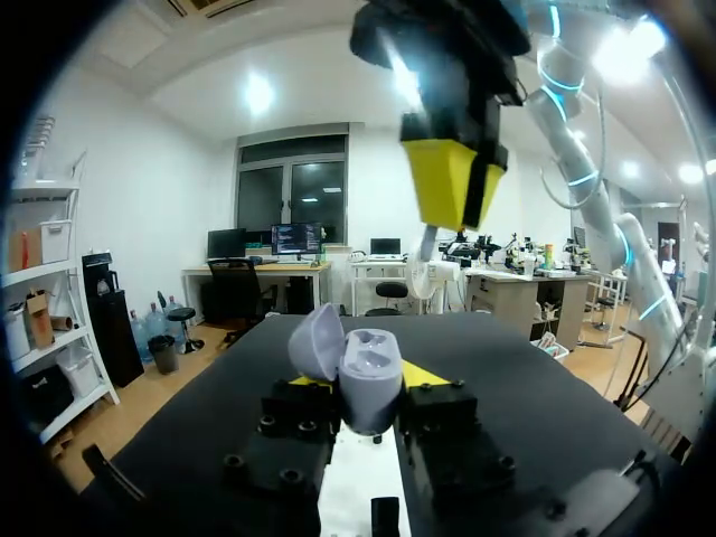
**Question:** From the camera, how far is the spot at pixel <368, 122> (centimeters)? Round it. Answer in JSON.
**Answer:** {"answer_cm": 256}

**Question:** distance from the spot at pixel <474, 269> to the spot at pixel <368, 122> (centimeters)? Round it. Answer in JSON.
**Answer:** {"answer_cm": 224}

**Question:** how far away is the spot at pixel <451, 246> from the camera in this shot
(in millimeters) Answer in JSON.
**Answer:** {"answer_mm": 1780}

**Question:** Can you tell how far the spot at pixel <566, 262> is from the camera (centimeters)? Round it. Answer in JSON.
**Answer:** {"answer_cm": 154}

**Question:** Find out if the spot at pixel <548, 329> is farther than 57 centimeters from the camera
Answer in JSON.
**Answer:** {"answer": true}

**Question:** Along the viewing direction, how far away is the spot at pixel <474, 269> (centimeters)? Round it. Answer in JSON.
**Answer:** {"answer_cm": 167}

